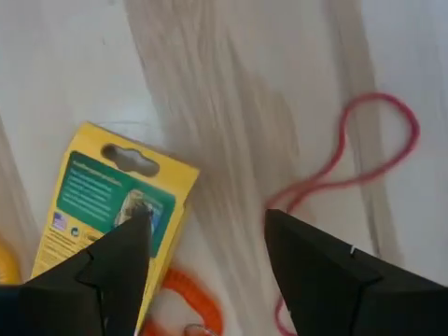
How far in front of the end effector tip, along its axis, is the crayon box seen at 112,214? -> 3.9 cm
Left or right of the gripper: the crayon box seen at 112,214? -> Left
